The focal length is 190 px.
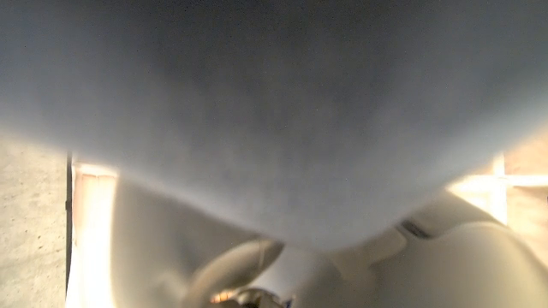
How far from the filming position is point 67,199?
73.3 cm

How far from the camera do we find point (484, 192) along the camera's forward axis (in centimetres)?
34.7

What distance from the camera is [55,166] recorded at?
701 millimetres

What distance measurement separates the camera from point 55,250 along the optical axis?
0.712 meters

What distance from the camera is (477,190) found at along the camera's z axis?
1.144ft
